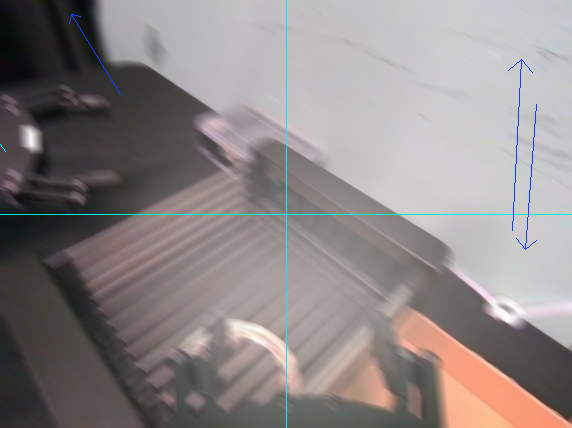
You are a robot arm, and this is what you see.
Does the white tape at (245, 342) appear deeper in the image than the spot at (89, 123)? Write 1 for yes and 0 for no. 0
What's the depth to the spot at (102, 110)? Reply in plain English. The depth is 12.5 inches.
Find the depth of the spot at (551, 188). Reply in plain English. I'd estimate 10.6 inches.
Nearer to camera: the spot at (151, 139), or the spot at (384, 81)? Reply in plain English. The spot at (384, 81) is closer.
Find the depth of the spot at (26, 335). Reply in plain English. It's about 8.2 inches away.
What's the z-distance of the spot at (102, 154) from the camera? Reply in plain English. Depth: 19.8 inches.
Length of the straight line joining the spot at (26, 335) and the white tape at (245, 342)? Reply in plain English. I get 6.1 inches.
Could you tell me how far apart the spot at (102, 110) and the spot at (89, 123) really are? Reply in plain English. Close to 11.5 inches.
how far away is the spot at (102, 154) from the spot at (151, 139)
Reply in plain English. It comes to 2.9 inches.
